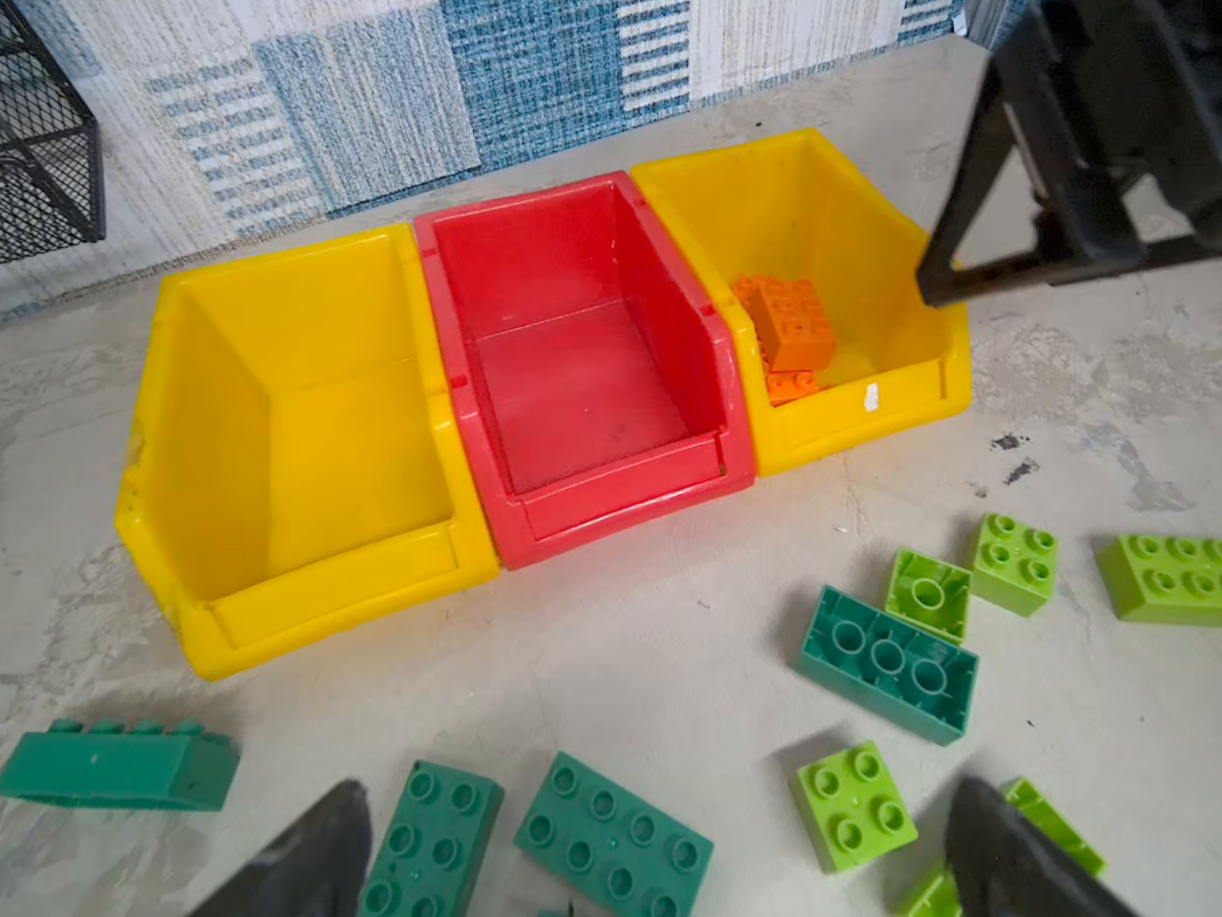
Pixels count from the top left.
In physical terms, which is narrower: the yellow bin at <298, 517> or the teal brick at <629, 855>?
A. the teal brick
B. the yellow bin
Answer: A
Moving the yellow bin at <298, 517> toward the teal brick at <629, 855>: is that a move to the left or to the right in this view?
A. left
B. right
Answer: B
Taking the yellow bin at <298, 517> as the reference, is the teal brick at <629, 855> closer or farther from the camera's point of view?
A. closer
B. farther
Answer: A
